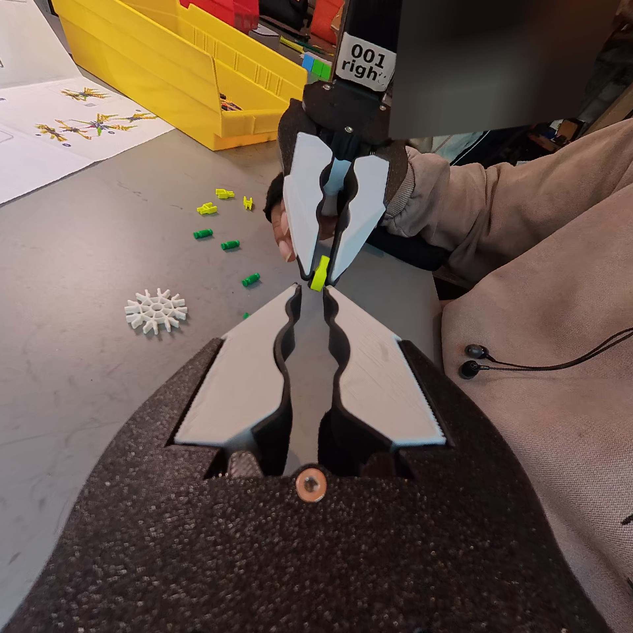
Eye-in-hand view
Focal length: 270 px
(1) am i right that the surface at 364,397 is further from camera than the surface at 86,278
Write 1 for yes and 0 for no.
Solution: 0
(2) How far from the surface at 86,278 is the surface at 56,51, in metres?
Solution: It comes to 0.394 metres.
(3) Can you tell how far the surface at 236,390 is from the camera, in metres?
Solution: About 0.077 metres from the camera.
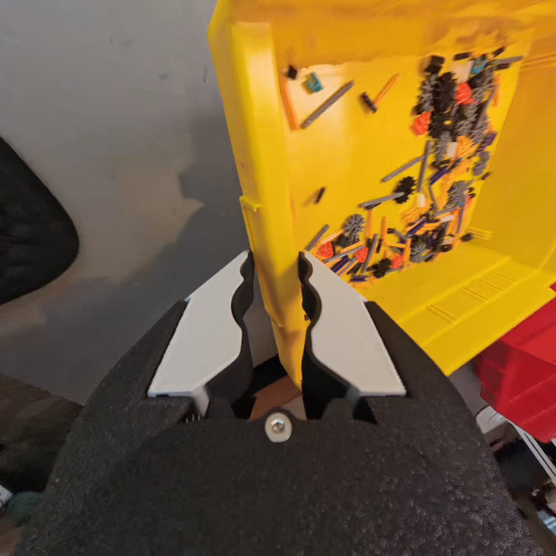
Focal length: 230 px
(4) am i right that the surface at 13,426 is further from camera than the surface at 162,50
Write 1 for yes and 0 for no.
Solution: 1
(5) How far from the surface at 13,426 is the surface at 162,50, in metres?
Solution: It comes to 1.698 metres.
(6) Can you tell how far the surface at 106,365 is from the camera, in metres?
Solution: About 0.241 metres from the camera.
